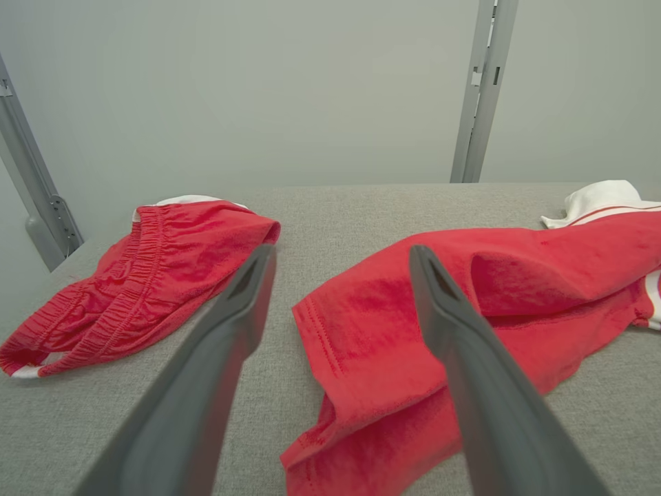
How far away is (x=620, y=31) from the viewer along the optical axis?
646 millimetres

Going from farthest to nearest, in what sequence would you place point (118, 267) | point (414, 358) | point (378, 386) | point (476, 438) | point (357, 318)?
point (118, 267)
point (357, 318)
point (414, 358)
point (378, 386)
point (476, 438)

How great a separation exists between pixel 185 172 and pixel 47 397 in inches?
25.37

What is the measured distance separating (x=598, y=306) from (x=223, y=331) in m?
0.276

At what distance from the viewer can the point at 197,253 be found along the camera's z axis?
0.275 m

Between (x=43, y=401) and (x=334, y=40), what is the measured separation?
69.8 cm

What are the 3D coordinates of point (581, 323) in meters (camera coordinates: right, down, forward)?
(0.174, 0.052, 0.230)

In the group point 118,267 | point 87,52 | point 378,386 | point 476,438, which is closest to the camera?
point 476,438

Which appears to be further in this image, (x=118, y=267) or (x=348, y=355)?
(x=118, y=267)

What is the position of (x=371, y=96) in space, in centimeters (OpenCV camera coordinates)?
(8.8, -32.3, 70.4)

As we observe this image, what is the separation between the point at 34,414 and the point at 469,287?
0.944 feet

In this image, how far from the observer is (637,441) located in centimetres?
19.1

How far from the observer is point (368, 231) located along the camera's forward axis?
1.215ft

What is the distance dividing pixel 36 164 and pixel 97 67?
0.890 feet

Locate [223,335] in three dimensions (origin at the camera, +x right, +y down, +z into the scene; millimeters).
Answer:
(-23, 19, 73)

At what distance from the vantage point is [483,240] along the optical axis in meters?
0.228

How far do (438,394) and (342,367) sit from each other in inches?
2.27

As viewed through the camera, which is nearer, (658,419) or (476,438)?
(476,438)

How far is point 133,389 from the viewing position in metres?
0.220

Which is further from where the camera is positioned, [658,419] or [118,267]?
[118,267]

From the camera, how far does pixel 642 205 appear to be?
1.050ft

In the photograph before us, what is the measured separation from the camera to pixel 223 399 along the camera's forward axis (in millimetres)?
70

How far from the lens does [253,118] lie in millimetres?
719
